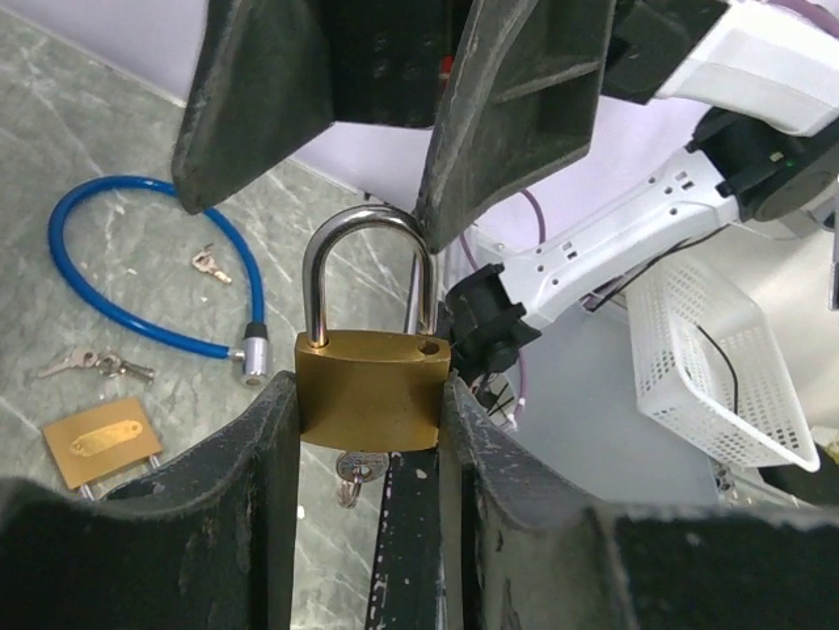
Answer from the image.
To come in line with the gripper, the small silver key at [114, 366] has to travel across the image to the right.
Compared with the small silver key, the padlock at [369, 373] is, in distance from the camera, closer.
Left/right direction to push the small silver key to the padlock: right.
